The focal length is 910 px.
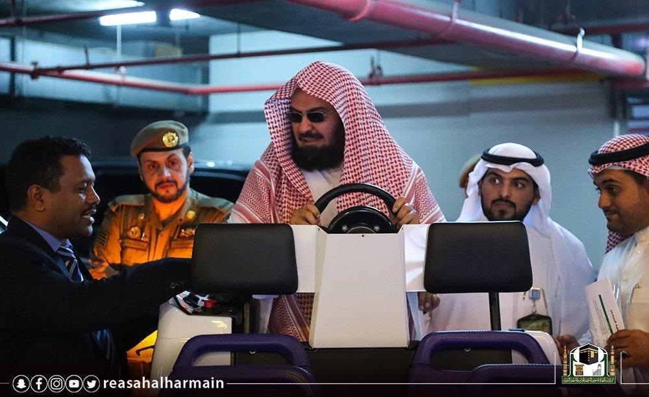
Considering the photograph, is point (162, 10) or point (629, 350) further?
point (162, 10)

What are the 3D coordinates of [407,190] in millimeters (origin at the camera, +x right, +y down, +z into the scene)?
(286, -27, 3125)

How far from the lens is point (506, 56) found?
8.39m

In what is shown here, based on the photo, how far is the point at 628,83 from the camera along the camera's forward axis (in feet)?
29.2

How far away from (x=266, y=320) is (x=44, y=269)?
0.78 meters

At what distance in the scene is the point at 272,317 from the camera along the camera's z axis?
3.01 m

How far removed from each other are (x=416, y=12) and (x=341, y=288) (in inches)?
149

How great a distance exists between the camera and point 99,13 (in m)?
7.36

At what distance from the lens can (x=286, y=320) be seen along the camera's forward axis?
9.75 ft

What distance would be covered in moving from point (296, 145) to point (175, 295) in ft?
2.84

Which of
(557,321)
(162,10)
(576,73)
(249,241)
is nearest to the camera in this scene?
(249,241)

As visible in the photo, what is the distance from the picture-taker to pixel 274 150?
316 cm

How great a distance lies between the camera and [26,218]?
258 centimetres

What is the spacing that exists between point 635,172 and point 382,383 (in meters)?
1.26

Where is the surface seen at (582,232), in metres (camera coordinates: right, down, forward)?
(2.71, 0.35, 9.50)

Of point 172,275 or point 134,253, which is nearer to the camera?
point 172,275

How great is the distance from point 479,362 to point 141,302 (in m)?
0.92

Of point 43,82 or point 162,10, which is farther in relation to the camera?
point 43,82

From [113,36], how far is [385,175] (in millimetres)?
9038

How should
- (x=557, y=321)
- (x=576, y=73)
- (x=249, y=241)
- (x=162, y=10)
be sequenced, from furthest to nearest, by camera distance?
(x=576, y=73) → (x=162, y=10) → (x=557, y=321) → (x=249, y=241)

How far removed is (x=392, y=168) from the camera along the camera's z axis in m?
3.14

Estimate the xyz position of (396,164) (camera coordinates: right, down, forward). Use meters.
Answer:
(0.25, -0.12, 3.15)

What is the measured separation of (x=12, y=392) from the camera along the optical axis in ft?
7.76
